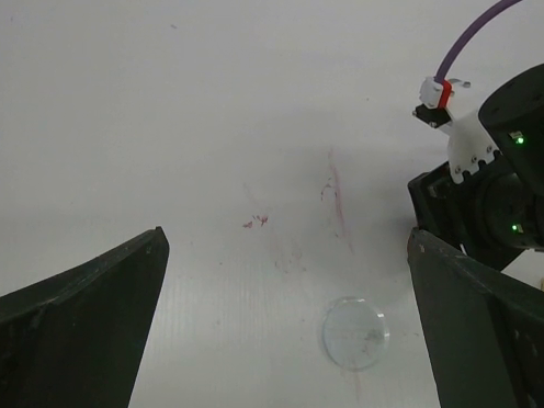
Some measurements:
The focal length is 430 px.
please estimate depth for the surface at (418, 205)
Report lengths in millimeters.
~350 mm
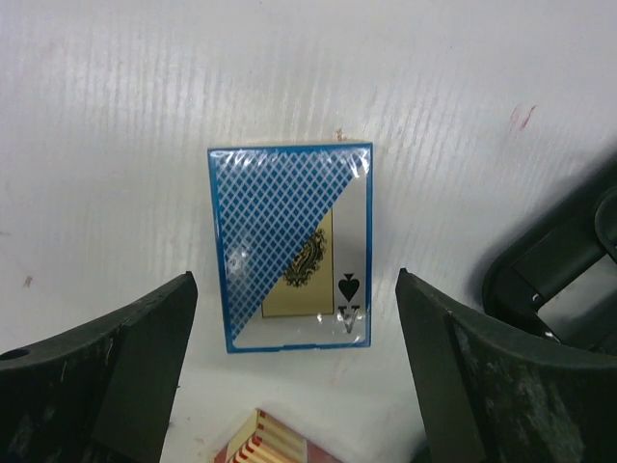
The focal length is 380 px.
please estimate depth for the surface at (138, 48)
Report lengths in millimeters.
~153 mm
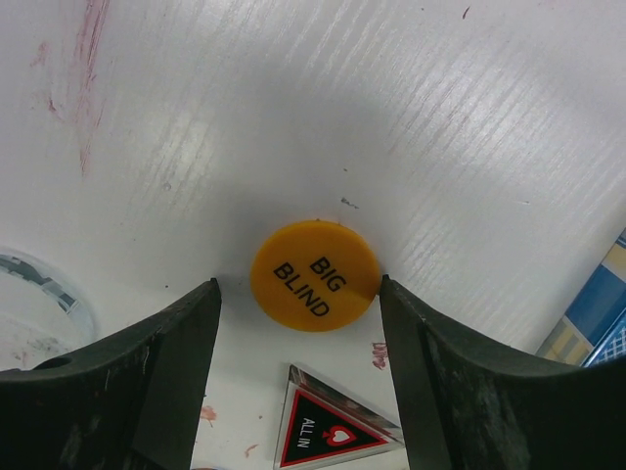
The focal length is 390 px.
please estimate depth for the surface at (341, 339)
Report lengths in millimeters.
~163 mm
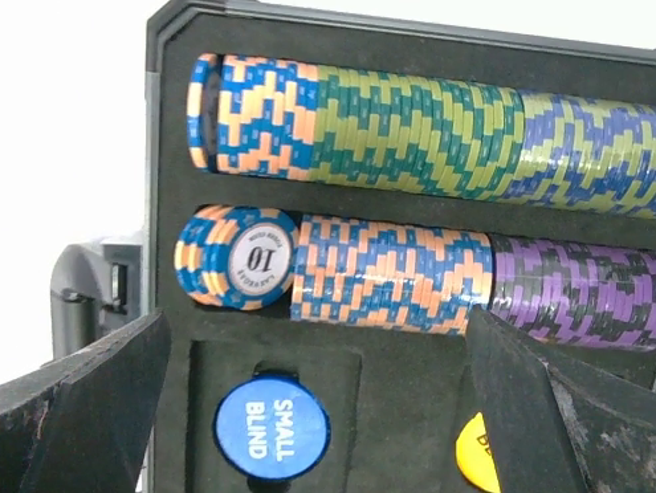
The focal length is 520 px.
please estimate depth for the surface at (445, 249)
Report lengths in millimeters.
~181 mm
